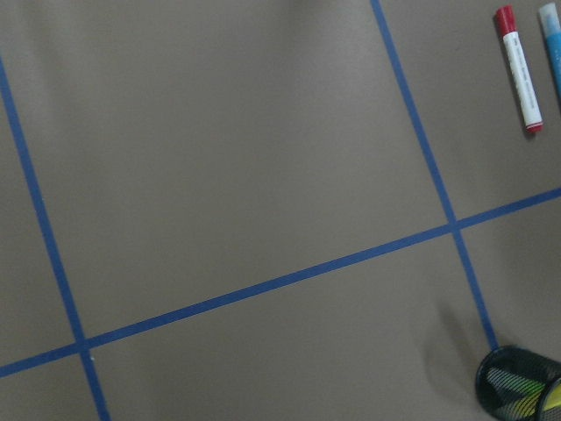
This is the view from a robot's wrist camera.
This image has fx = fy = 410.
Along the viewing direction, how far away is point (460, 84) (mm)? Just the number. 449
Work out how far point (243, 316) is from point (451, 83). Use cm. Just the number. 33.7
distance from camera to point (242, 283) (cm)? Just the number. 41.3
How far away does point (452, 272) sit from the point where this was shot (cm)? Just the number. 43.3
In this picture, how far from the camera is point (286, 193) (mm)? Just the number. 423
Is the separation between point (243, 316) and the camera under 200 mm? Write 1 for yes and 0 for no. 0
